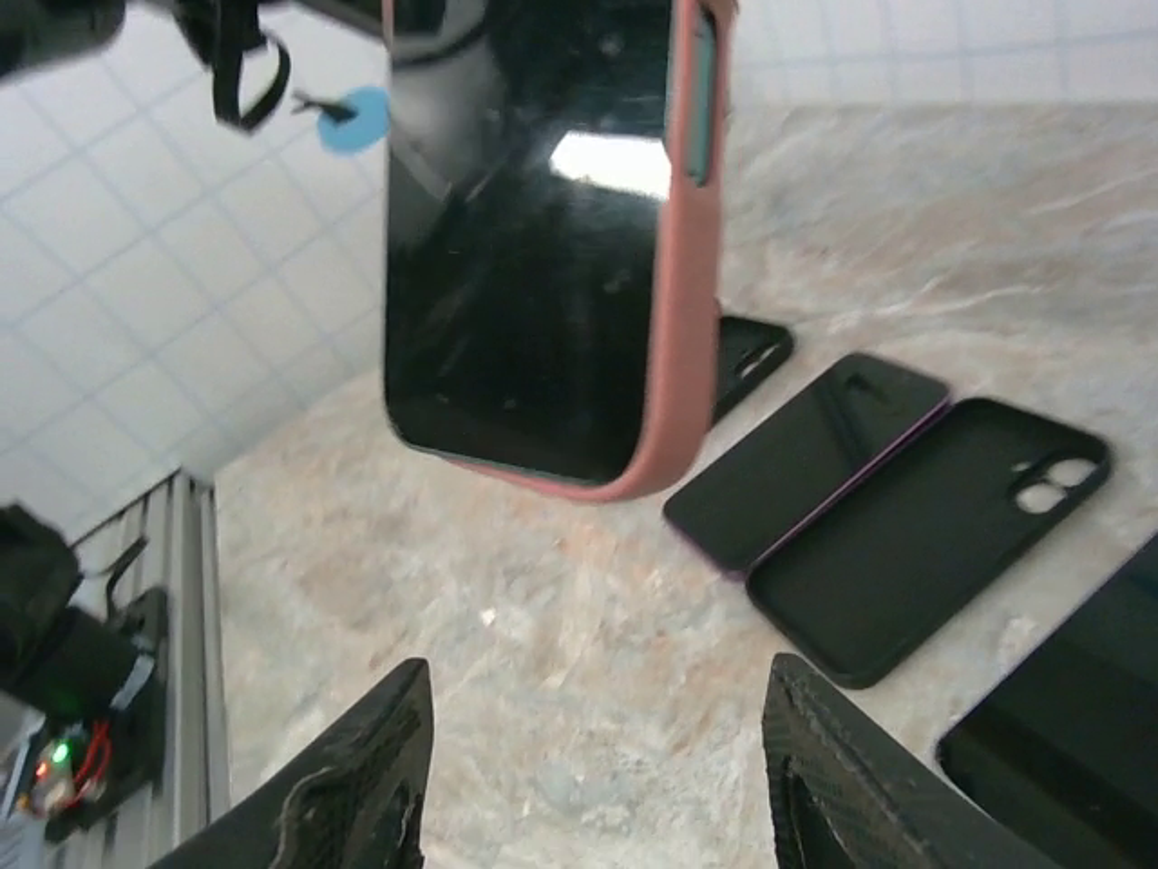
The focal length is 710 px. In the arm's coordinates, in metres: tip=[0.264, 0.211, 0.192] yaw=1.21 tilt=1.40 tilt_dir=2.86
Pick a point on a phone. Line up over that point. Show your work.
Phone: at (525, 236)
Where the gripper would land: below the image
Offset right in the image ≈ 0.009 m
Offset up in the image ≈ 0.047 m
Image right, in the arm's axes = (cos(yaw), sin(yaw)) = (cos(1.21), sin(1.21)) = (0.353, 0.936)
Image up, in the arm's axes = (-sin(yaw), cos(yaw)) = (-0.936, 0.353)
Move = offset right × image right + offset up × image up = 0.009 × (0.353, 0.936) + 0.047 × (-0.936, 0.353) = (-0.041, 0.025) m
Target = tip + move = (0.264, 0.211) + (-0.041, 0.025) = (0.223, 0.236) m
Distance to move = √((-0.041)² + 0.025²) = 0.048 m
Lined up before moving (within 0.02 m)? 0.048 ≥ 0.02, so no
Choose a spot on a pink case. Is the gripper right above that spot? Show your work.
Pink case: at (666, 328)
Where the gripper would land: below the image
Offset right in the image ≈ 0.025 m
Offset up in the image ≈ 0.023 m
Image right, in the arm's axes = (cos(yaw), sin(yaw)) = (cos(1.21), sin(1.21)) = (0.353, 0.936)
Image up, in the arm's axes = (-sin(yaw), cos(yaw)) = (-0.936, 0.353)
Move = offset right × image right + offset up × image up = 0.025 × (0.353, 0.936) + 0.023 × (-0.936, 0.353) = (-0.013, 0.032) m
Target = tip + move = (0.264, 0.211) + (-0.013, 0.032) = (0.251, 0.243) m
Distance to move = √((-0.013)² + 0.032²) = 0.035 m
Lined up (within 0.02 m)? 0.035 ≥ 0.02, so no
